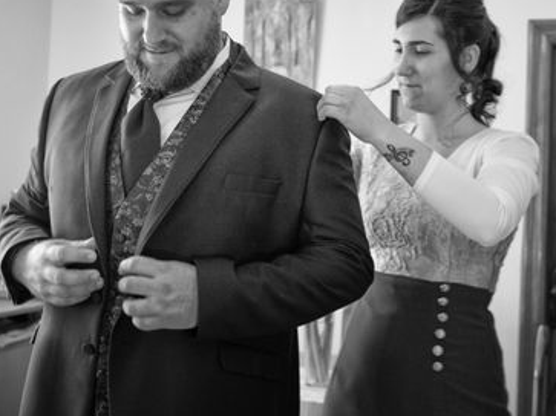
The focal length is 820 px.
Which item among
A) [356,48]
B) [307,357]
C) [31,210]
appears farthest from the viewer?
[356,48]

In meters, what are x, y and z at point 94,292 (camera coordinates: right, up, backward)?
(-0.28, -0.13, -1.28)

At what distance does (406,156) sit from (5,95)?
333cm

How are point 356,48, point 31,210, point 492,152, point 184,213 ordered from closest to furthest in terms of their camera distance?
point 184,213, point 31,210, point 492,152, point 356,48

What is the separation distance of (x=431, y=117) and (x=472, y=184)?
38cm

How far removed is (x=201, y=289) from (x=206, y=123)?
0.89 feet

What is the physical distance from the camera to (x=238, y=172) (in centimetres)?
126

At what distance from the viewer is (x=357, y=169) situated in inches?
79.4

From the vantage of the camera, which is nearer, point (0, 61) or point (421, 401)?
point (421, 401)

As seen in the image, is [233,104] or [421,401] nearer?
[233,104]

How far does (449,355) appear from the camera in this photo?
167 centimetres

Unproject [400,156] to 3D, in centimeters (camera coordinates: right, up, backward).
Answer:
(24, 10, -158)

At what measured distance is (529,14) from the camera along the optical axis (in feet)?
13.0

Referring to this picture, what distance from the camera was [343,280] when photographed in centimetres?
126

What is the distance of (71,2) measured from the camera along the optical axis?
4.78 m

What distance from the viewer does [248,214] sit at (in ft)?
4.13

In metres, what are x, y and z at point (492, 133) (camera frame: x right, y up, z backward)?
(0.48, 0.17, -1.82)

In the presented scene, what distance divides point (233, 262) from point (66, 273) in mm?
236

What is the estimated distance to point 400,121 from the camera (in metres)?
4.06

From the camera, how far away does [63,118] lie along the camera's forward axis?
142cm

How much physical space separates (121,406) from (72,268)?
0.71 feet

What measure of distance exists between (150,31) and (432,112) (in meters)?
0.83

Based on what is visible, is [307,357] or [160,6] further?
[307,357]
